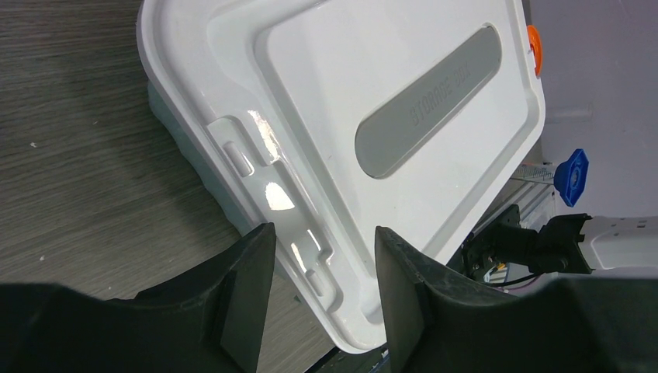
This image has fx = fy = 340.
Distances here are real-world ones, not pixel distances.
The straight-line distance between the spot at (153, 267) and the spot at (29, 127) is 0.122 meters.
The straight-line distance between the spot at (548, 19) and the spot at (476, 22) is 0.581 meters.
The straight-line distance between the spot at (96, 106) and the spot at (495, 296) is 0.264 meters.
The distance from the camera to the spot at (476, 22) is 0.237 meters.
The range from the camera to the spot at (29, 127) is 0.208 meters.
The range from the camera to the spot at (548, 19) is 0.661 meters.
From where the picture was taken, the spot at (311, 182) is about 0.157 meters away.
